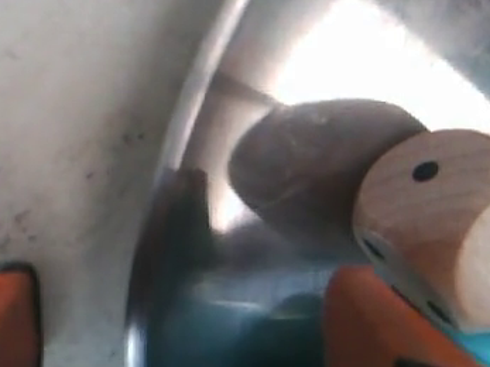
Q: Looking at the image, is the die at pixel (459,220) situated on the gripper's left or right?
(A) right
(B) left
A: (A) right
